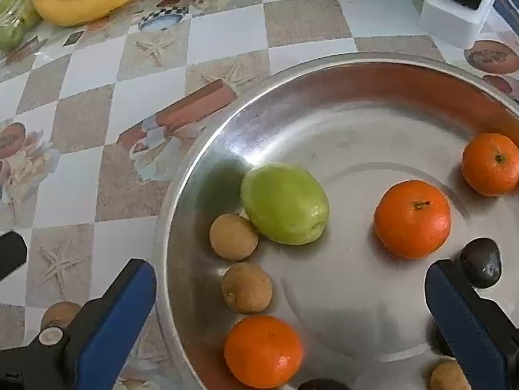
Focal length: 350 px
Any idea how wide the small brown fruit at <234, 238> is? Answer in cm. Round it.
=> roughly 3 centimeters
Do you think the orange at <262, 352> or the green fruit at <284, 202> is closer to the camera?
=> the orange
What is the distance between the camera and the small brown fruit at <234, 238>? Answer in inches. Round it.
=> roughly 7 inches
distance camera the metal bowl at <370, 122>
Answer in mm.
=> roughly 217 millimeters
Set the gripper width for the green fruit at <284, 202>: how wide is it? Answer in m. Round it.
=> roughly 0.04 meters
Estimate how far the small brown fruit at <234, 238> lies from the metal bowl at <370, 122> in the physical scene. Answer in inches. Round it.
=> roughly 4 inches
